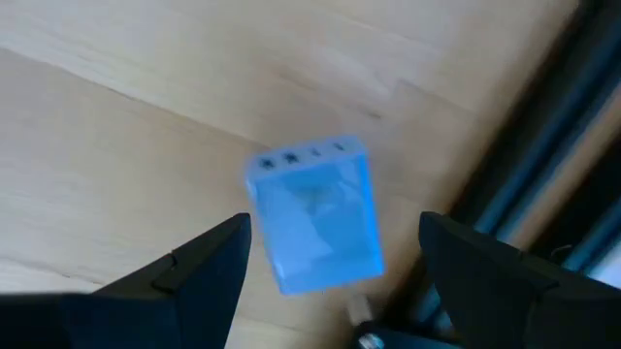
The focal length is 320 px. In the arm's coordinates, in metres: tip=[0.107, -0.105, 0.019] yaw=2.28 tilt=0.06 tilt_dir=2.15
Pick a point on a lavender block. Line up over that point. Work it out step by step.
Lavender block: pixel (315, 218)
Going straight down, the gripper lands at: (334, 208)
Error right in the picture ≈ -0.007 m
Error up in the picture ≈ -0.004 m
Picture right, in the arm's axes = (cos(yaw), sin(yaw)) = (cos(2.28), sin(2.28)) = (-0.651, 0.759)
Picture up, in the arm's axes = (-sin(yaw), cos(yaw)) = (-0.759, -0.651)
Move = error right × picture right + error up × picture up = -0.007 × (-0.651, 0.759) + (-0.004) × (-0.759, -0.651) = (0.008, -0.003) m
New position = tip + move = (0.107, -0.105) + (0.008, -0.003) = (0.115, -0.108) m
Length of the move = √(0.008² + (-0.003)²) = 0.009 m
Lined up to begin with (within 0.02 m)? 0.009 < 0.02, so yes
